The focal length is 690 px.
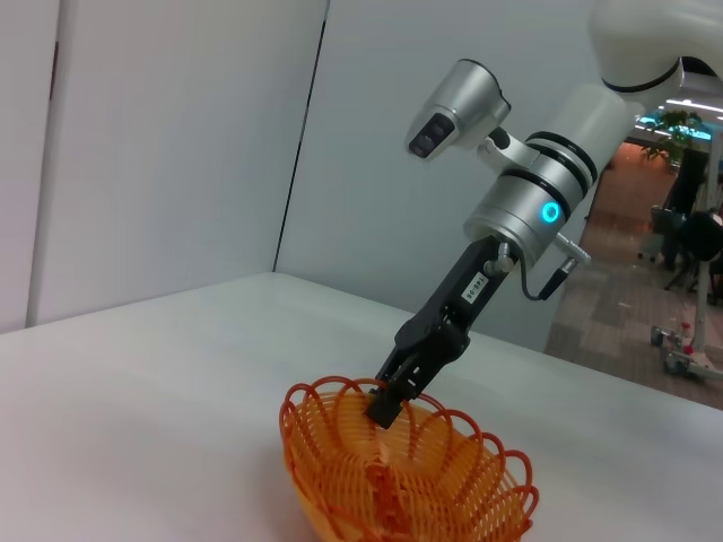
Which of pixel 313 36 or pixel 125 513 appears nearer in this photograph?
pixel 125 513

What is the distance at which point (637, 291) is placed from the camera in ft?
11.025

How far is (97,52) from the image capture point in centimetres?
52.0

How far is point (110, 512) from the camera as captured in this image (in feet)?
1.113

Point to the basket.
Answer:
(340, 474)

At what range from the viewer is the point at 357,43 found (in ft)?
2.707

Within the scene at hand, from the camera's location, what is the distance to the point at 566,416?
0.609 meters

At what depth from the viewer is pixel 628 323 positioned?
9.763 feet

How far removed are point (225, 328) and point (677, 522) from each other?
1.297 ft

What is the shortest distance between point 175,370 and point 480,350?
1.167ft

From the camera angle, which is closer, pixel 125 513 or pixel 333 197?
pixel 125 513

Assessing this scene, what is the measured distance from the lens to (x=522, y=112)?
30.87 inches

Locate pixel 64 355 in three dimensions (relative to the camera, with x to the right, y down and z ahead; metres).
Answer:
(-0.211, 0.059, 0.507)

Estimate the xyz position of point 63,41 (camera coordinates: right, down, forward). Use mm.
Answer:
(-203, -164, 488)

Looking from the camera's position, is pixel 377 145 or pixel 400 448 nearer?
pixel 400 448

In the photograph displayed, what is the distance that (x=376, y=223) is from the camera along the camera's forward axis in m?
0.857

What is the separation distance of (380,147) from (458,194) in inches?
4.38

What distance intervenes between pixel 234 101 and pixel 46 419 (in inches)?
15.53
